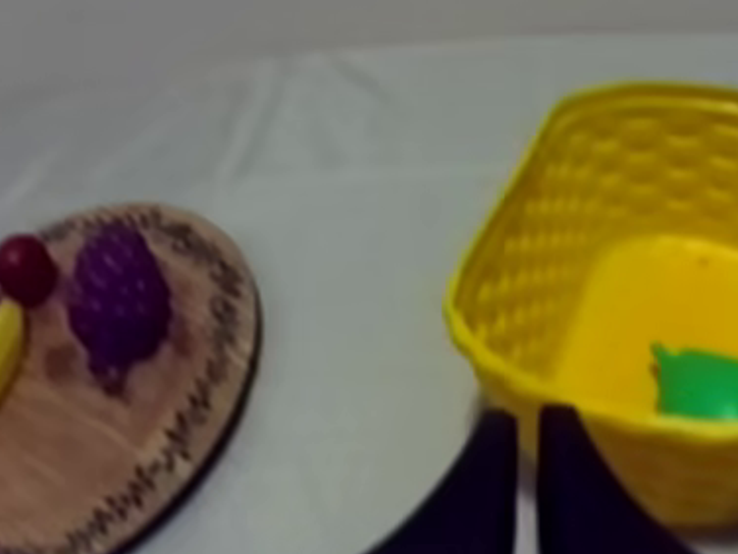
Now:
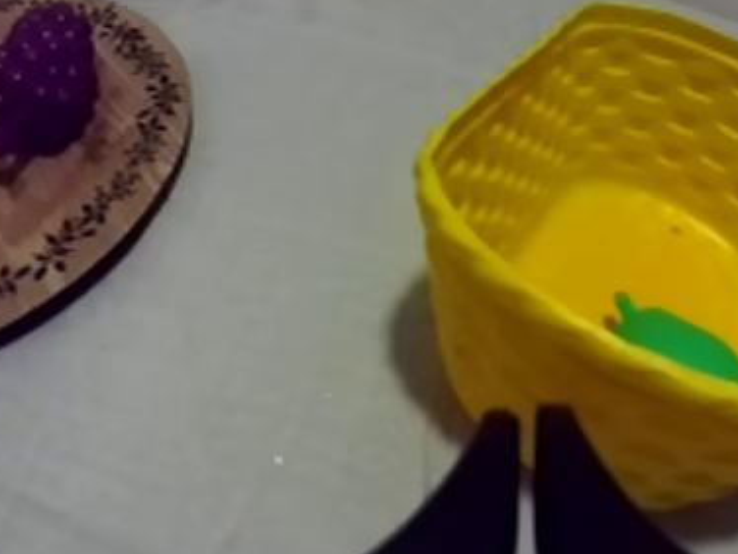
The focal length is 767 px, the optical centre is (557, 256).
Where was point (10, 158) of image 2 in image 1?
[112, 371]
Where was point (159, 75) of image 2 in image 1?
[216, 261]
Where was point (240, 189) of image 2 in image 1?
[316, 343]
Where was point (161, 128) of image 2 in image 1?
[233, 310]
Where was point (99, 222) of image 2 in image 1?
[206, 409]
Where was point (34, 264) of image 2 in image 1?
[162, 458]
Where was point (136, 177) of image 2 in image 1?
[225, 360]
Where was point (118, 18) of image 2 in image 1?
[165, 219]
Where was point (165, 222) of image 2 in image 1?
[262, 391]
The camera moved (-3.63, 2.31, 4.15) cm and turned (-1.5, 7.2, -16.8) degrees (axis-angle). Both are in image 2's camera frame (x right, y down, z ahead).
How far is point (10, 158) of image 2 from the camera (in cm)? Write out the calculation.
Same point in image 1: (112, 371)
Lens distortion: too large to triangulate
Estimated depth ≈ 32.0 cm
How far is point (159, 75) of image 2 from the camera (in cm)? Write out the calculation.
Same point in image 1: (216, 261)
Lens distortion: too large to triangulate
Estimated depth ≈ 37.7 cm
